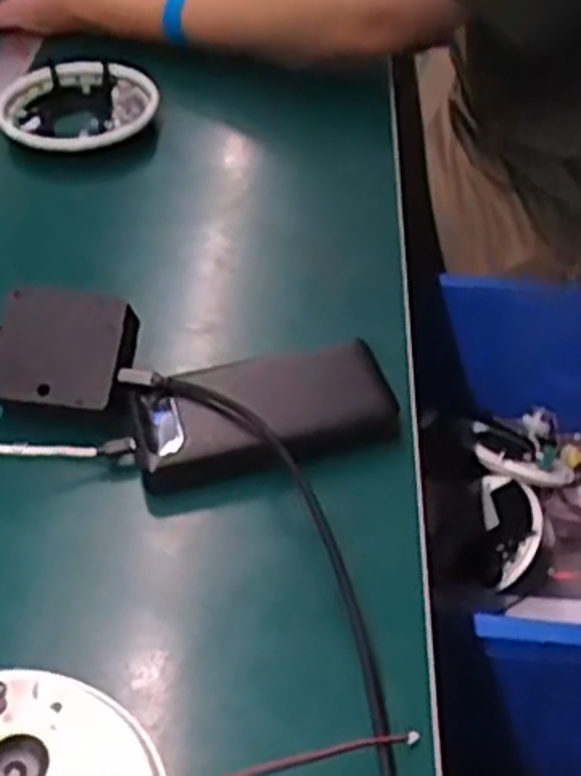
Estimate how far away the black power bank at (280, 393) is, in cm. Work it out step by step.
Edge pixels: (138, 451), (392, 389)
Real span ≈ 15.5 cm
Span in pixels = √((392 - 138)² + (451 - 389)²) = 261 px
Focal length ≈ 940 px
Depth = focal length × real span / span in pixels = 940 × 15.5 / 261 = 55.8 cm
